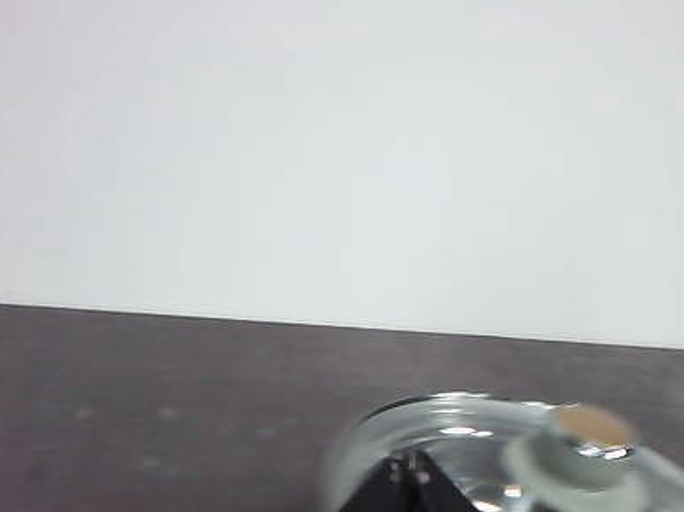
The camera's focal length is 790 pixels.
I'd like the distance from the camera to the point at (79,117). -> Roughly 0.774 m.
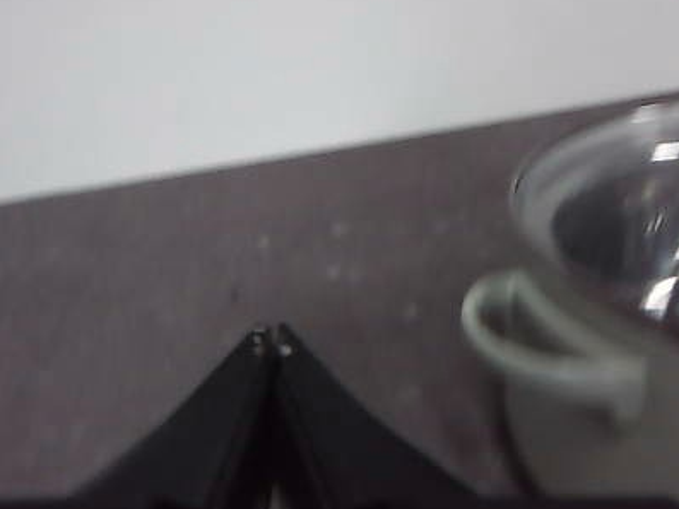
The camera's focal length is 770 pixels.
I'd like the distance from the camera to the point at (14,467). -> Roughly 0.414 m.
